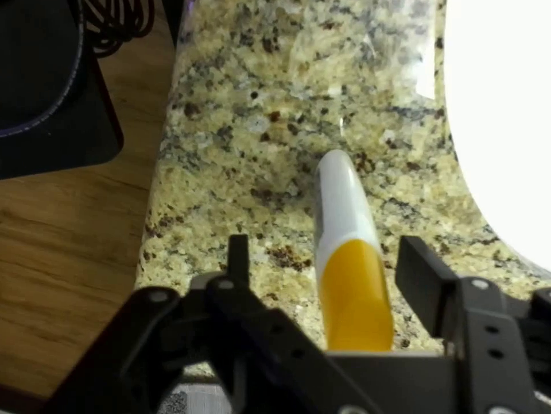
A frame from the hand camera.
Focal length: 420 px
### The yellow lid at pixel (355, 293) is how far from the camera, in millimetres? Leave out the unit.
152

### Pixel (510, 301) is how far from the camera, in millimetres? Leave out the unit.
129

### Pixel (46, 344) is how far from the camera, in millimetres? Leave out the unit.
1672

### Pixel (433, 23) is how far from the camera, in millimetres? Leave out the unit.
200

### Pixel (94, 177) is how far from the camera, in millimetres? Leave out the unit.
1284

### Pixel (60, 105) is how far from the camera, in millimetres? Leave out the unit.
337

